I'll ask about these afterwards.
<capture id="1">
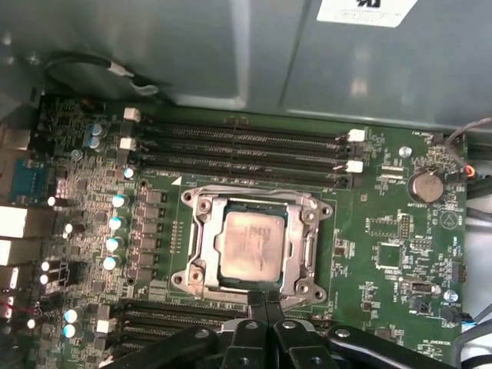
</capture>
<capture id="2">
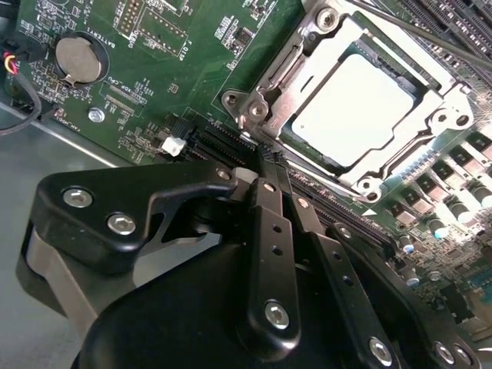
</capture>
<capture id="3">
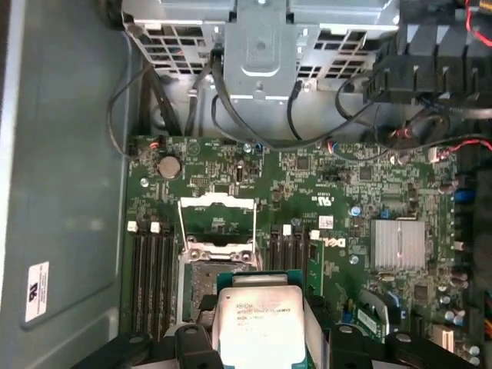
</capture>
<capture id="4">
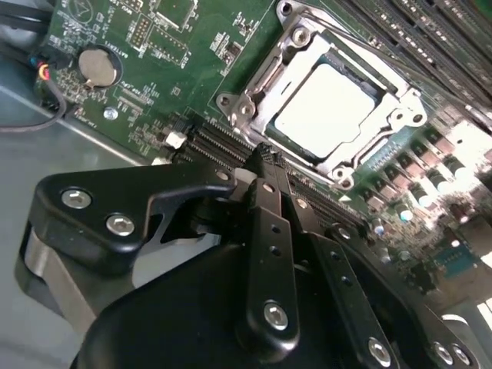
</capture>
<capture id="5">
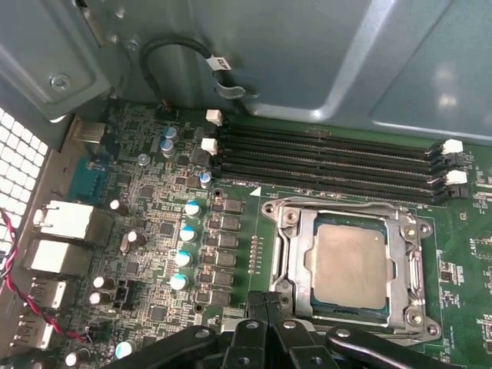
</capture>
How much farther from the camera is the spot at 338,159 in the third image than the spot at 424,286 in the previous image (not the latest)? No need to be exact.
2 inches.
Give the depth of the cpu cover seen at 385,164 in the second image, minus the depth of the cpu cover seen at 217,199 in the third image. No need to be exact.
-5 inches.
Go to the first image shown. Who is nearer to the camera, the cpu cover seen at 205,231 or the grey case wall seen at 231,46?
The grey case wall.
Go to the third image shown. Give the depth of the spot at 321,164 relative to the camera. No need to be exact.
11 inches.
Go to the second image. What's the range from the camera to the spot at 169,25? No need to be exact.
5 inches.
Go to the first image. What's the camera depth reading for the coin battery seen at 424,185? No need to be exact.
8 inches.
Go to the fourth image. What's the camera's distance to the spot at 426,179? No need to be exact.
8 inches.
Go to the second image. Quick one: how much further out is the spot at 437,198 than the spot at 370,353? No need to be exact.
4 inches.
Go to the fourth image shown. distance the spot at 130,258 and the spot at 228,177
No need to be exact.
2 inches.
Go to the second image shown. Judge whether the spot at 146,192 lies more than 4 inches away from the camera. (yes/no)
No.
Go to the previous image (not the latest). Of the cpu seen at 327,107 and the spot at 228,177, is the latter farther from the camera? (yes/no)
No.
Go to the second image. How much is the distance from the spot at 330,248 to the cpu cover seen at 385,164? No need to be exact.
3 inches.
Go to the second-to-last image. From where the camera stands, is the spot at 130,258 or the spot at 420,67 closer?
The spot at 130,258.
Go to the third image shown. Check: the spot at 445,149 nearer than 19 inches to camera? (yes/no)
Yes.
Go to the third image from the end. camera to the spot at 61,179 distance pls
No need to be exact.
7 inches.
